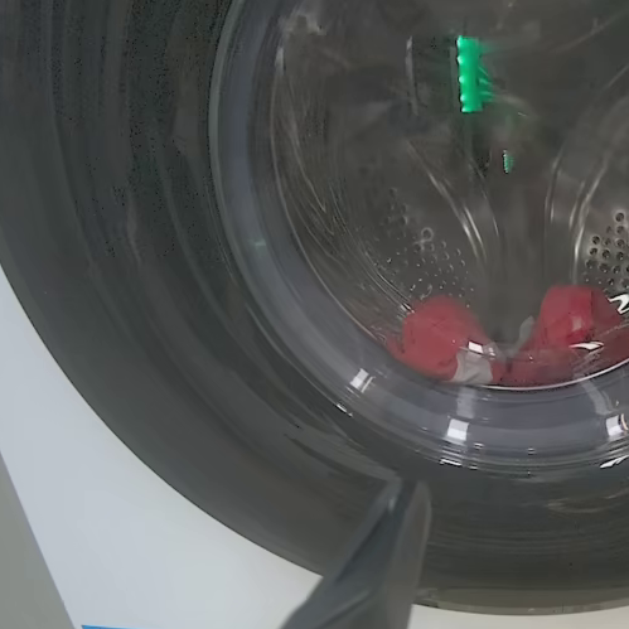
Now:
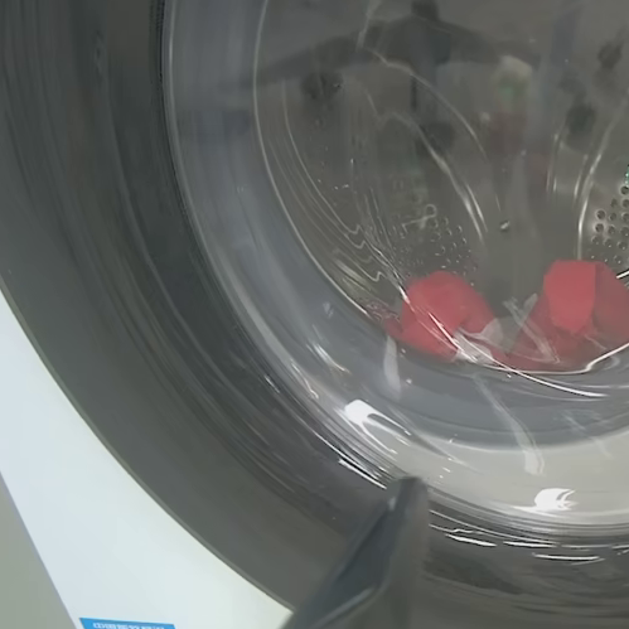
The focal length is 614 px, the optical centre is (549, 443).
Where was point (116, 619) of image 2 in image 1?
[118, 627]
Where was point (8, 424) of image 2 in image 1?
[24, 435]
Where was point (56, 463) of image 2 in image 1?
[68, 473]
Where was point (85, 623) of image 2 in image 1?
out of view
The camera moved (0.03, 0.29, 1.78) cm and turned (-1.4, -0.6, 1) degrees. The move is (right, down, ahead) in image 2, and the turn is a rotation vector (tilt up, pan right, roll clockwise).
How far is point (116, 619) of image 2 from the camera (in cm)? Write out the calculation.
Same point in image 1: (118, 627)
Lens distortion: too large to triangulate
Depth by eye ≈ 44.7 cm
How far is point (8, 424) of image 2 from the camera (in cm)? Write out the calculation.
Same point in image 1: (24, 435)
Lens distortion: too large to triangulate
Depth by eye ≈ 34.5 cm
